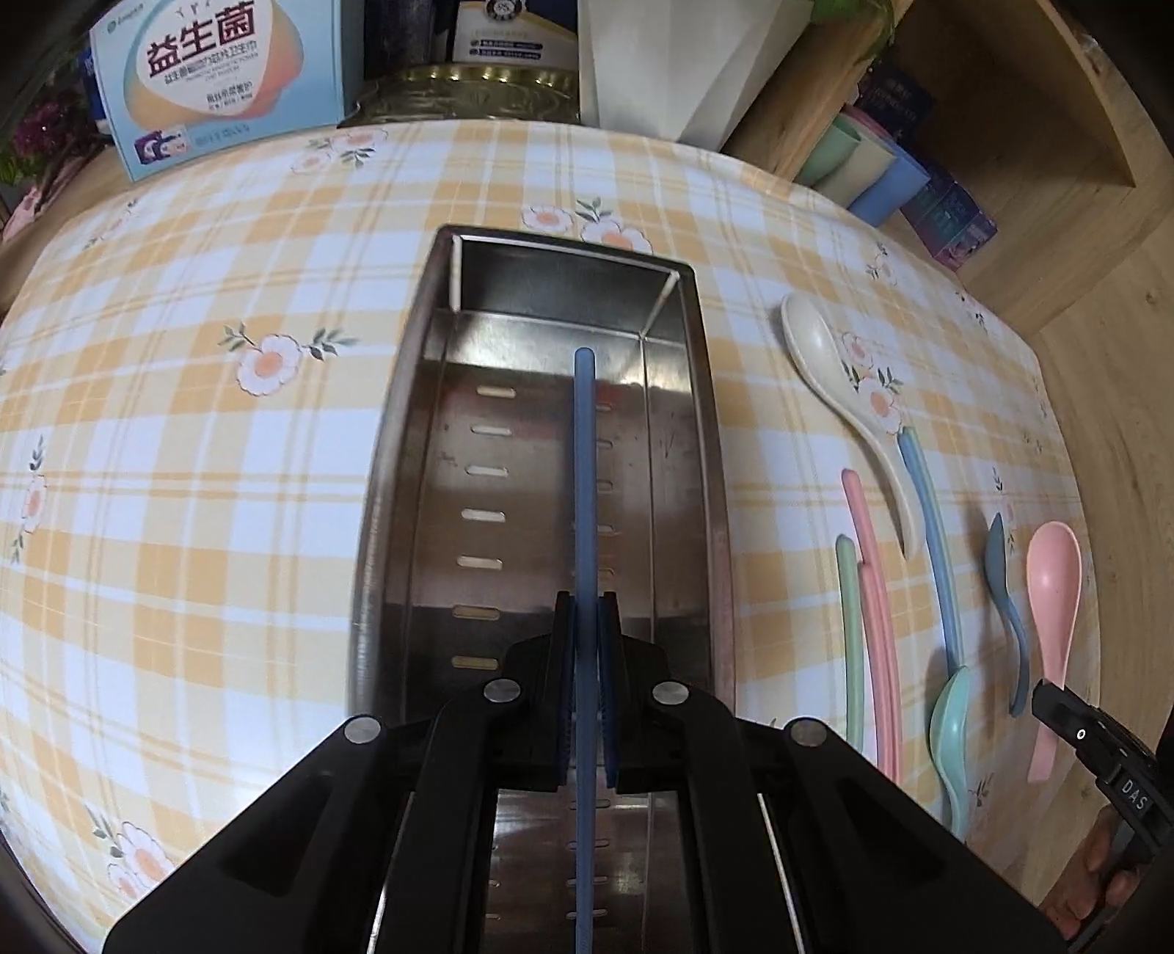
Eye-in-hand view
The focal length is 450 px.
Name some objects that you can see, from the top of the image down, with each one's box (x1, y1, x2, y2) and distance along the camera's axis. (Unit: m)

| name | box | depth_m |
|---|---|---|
| metal tray | [349, 227, 734, 954] | 0.143 |
| white spoon | [781, 293, 925, 561] | 0.198 |
| pink chopstick | [842, 469, 903, 784] | 0.166 |
| green chopstick | [836, 535, 864, 754] | 0.177 |

